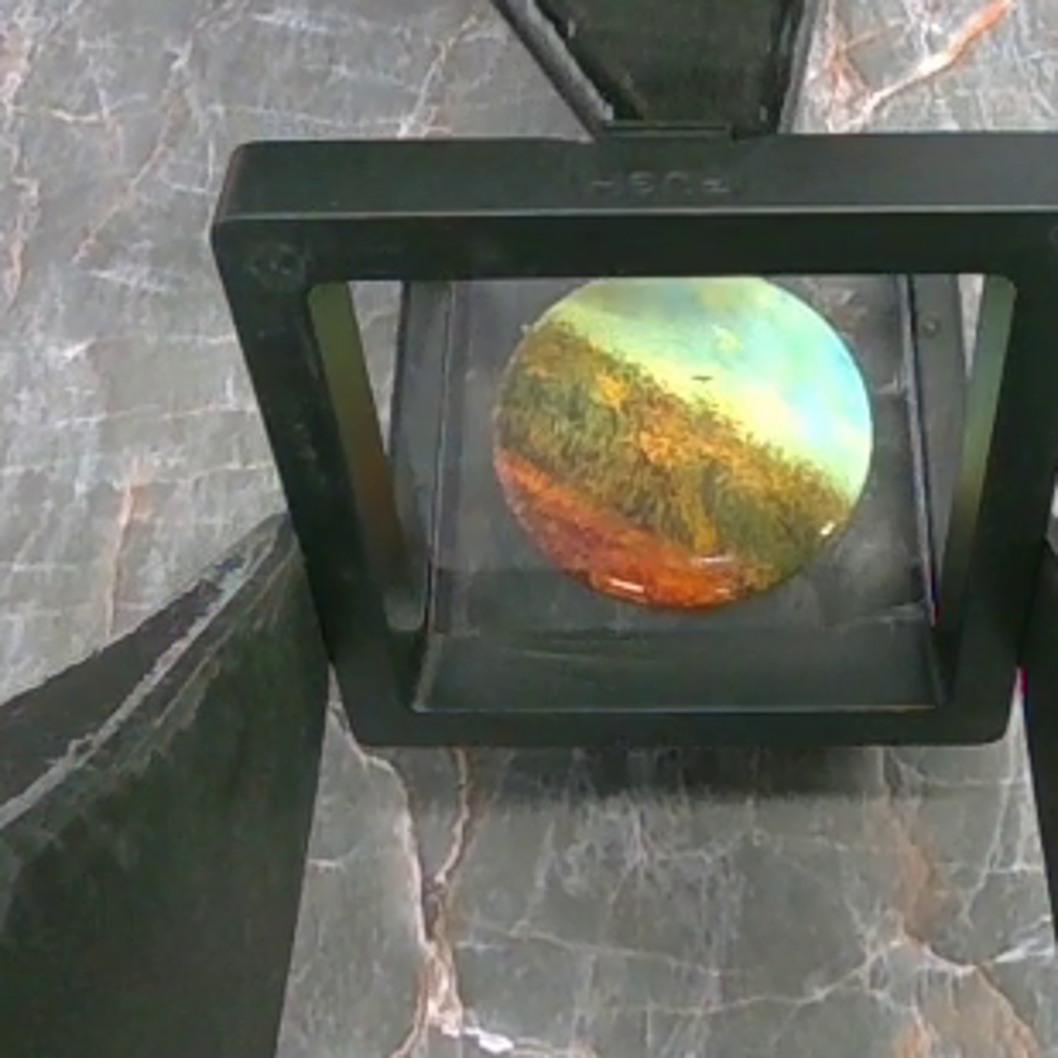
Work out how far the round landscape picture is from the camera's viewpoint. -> Looks like 0.154 m.
